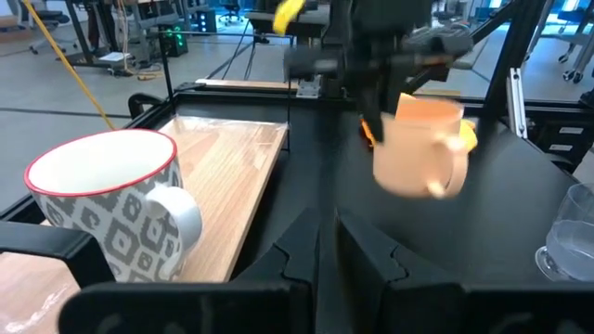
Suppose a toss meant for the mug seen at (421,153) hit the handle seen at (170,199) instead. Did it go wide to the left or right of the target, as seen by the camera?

left

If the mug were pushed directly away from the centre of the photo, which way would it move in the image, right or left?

right

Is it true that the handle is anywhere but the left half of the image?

no

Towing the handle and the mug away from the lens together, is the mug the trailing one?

no

